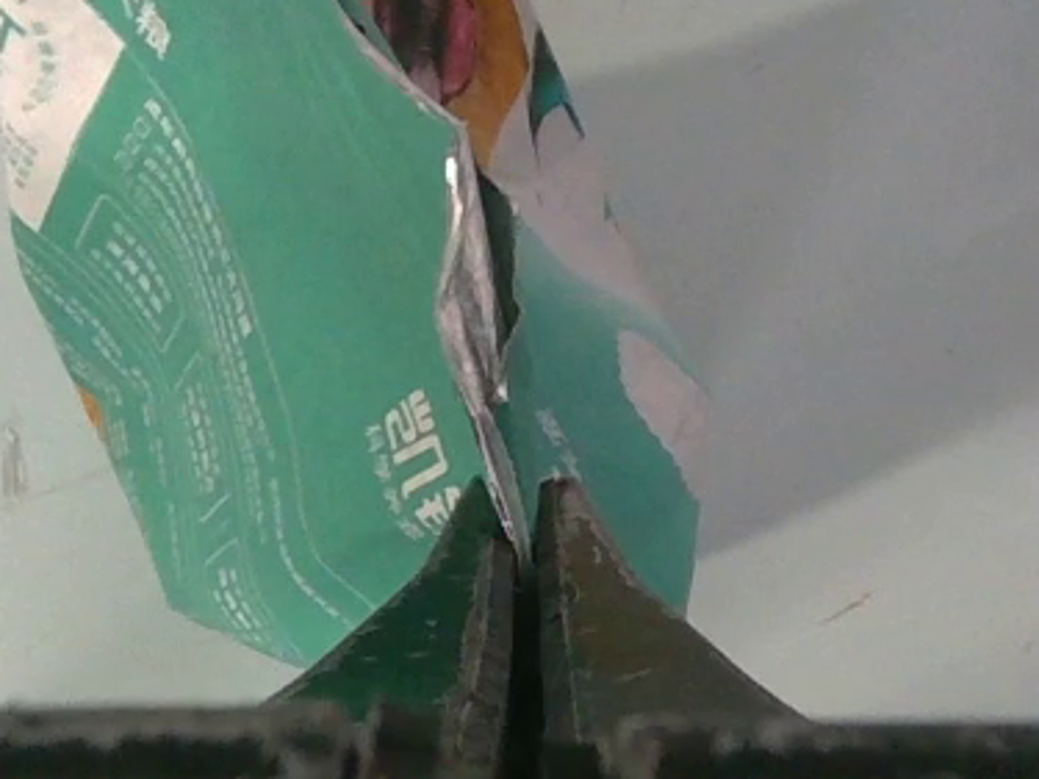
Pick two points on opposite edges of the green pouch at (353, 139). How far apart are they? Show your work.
Actual size ~ 13.9 cm
Edge pixels: (28, 284), (547, 53)
Size in the image = sqrt((547 - 28)**2 + (284 - 53)**2) = 568 px
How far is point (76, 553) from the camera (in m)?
0.458
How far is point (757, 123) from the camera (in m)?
0.538
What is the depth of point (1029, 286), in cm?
54.4
